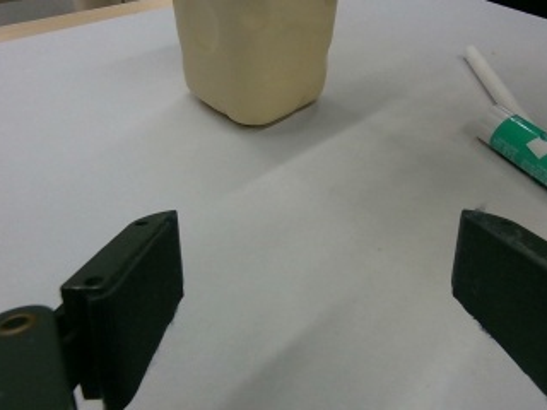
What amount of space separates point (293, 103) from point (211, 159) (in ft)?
0.234

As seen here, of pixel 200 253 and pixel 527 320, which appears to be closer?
pixel 527 320

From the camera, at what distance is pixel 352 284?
172 millimetres

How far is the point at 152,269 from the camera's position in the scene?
80 millimetres

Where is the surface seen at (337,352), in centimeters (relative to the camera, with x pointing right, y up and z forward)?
(2.6, -6.0, 14.9)

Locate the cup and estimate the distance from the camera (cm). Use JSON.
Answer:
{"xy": [257, 55], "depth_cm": 21.3}

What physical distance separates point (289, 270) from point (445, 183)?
0.119 m

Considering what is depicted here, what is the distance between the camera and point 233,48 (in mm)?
212

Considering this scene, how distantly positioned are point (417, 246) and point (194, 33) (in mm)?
182

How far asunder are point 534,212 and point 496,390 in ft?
0.387

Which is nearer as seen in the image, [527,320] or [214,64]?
[527,320]

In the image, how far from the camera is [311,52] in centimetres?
23.6

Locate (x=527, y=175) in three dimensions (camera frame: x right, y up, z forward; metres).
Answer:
(0.166, 0.020, 0.235)

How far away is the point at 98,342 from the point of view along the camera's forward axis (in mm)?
63

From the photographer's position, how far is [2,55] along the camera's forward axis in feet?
1.047

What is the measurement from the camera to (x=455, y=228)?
20.0 centimetres

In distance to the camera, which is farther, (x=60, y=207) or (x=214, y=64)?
(x=214, y=64)

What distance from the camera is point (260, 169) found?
8.95 inches
